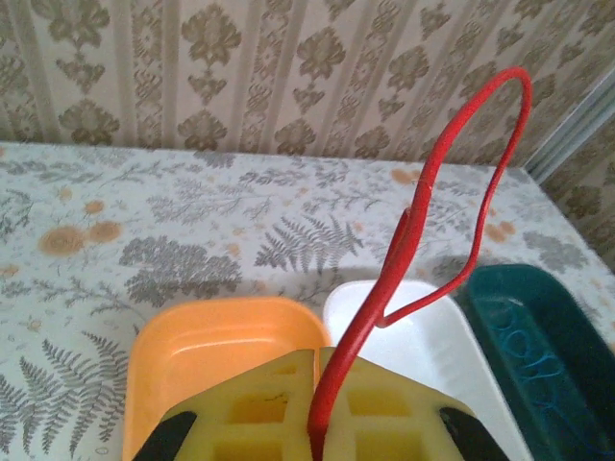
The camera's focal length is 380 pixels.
the surface at column 75, row 86 distance to camera	43.7 cm.
depth to the surface at column 545, row 131	74.8 cm.
camera distance the surface at column 543, row 35 minus the surface at column 1, row 264	20.6 cm.
farther object (the surface at column 110, row 187 | the surface at column 138, row 366)	The surface at column 110, row 187.
